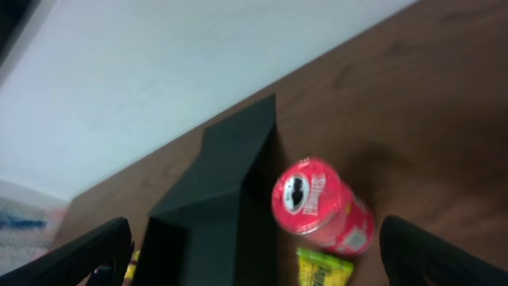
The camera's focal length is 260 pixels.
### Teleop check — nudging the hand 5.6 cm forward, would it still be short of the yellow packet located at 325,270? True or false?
True.

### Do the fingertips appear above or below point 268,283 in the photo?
Above.

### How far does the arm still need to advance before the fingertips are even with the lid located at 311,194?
11.8 cm.

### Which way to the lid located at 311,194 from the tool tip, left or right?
Right.

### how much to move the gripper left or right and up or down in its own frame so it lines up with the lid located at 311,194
5.3 cm to the right, 6.7 cm down.

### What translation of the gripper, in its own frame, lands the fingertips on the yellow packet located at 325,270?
7.3 cm to the right, 15.1 cm down, 10.7 cm forward.

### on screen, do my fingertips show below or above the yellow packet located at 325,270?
Above.

